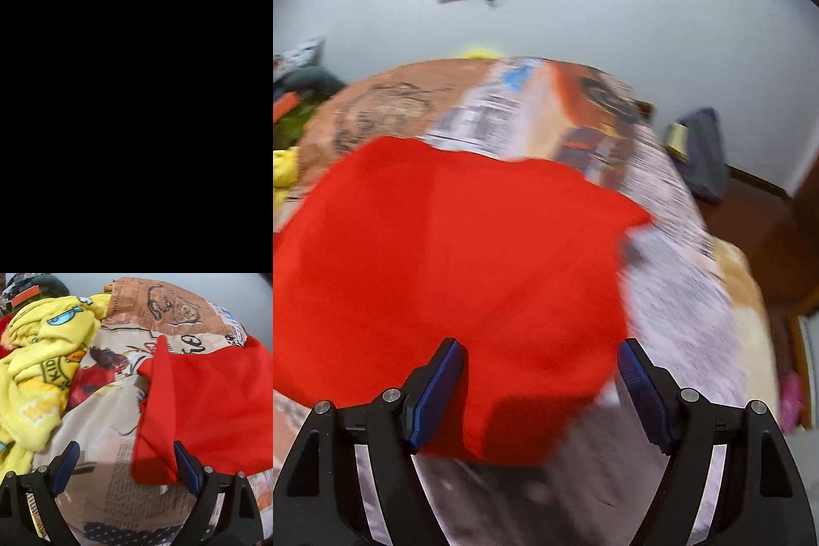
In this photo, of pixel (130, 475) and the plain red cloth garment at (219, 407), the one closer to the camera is pixel (130, 475).
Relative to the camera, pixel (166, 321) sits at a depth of 31.9 centimeters.
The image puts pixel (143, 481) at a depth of 10.6 centimeters.
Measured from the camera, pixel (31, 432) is 10.0 centimeters away.
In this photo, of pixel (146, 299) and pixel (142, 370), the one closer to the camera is pixel (142, 370).
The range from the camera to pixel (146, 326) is 30.9 centimeters.
